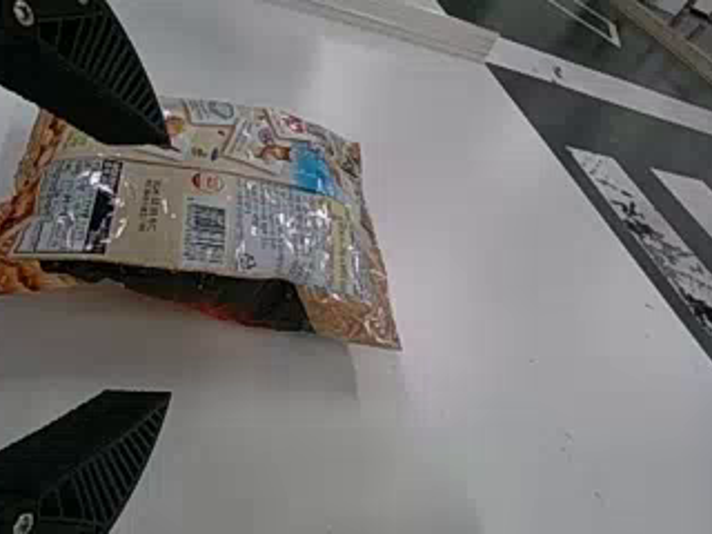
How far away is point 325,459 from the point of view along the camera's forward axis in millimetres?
236

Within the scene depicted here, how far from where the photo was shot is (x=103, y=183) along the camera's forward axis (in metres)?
0.218

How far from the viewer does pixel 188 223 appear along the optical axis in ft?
0.724

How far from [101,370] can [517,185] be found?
427mm

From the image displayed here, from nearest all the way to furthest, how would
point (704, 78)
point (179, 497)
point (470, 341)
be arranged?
point (179, 497), point (470, 341), point (704, 78)

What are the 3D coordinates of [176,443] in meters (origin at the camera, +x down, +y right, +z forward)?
(0.079, -0.080, 0.213)

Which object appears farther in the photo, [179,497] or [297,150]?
[297,150]

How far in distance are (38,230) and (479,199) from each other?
36.5 cm

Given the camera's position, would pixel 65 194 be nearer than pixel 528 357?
Yes

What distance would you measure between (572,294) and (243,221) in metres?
0.305

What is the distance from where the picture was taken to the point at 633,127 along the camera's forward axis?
3.477 m

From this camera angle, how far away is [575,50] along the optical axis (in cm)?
435.8

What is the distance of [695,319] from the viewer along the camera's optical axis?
204.9cm

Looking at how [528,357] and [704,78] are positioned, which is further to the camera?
[704,78]

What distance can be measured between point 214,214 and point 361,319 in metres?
0.088

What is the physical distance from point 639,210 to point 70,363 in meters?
2.864

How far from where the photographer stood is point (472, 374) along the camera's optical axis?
31.2 cm

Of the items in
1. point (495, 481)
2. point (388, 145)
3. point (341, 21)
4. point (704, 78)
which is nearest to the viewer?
point (495, 481)

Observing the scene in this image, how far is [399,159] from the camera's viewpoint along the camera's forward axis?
452mm

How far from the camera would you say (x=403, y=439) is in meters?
0.261

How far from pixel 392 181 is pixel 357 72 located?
187 millimetres

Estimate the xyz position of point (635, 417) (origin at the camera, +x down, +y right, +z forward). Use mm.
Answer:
(107, 198, 347)

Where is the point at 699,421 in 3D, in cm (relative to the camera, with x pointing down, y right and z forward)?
(11.7, 26.0, 37.1)
